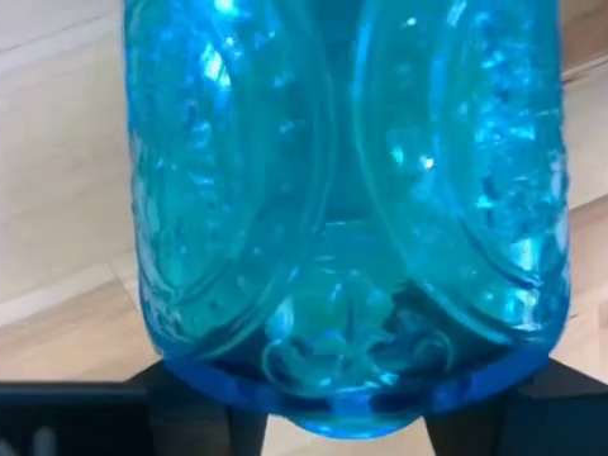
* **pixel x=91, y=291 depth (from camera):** 0.102 metres
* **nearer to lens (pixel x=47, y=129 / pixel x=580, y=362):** Pixel x=47, y=129
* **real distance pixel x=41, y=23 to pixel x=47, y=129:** 0.021 metres
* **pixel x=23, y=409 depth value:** 0.034 metres
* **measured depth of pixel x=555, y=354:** 0.152 metres
